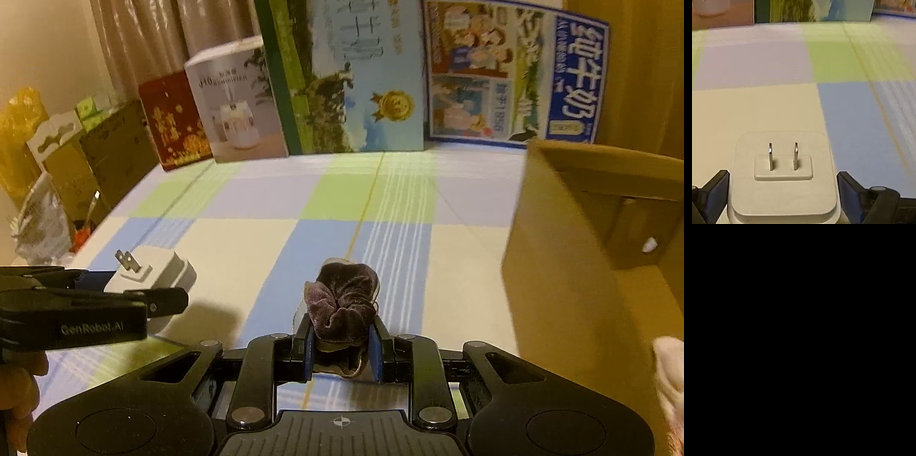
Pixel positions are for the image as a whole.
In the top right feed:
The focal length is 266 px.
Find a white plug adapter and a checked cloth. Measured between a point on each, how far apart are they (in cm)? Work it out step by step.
White plug adapter: pixel (783, 183), depth ≈ 12.5 cm
Checked cloth: pixel (756, 75), depth ≈ 31.1 cm
Offset across the image ≈ 8.4 cm
Depth offset = 31.1 - 12.5 = 18.6 cm
Straight-line distance = sqrt(offset across the image^2 + depth offset^2) = sqrt(8.4^2 + 18.6^2) = 20.4 cm
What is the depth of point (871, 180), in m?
0.219
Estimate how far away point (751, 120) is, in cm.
26.2
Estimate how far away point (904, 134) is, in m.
0.257
